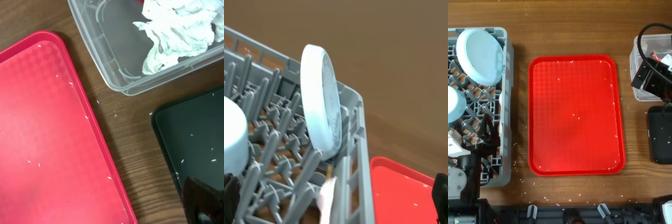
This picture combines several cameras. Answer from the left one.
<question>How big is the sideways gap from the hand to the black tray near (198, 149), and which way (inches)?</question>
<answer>The left/right gap between the gripper fingers and the black tray near (198, 149) measures 7.0 in to the right.</answer>
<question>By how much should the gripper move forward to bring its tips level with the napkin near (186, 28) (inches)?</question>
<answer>For the fingertips to be even with the napkin near (186, 28), the arm must advance 9.8 in.</answer>
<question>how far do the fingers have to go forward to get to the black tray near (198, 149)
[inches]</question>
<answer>The axial distance from the jaws to the black tray near (198, 149) is 7.6 in.</answer>
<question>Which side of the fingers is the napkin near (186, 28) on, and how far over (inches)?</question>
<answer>To line the gripper up with the napkin near (186, 28), it needs to move 5.8 in to the right.</answer>
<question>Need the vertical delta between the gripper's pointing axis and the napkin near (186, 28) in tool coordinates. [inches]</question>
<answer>The gripper's vertical error to the napkin near (186, 28), expressed in its own frame, is 2.4 in up.</answer>
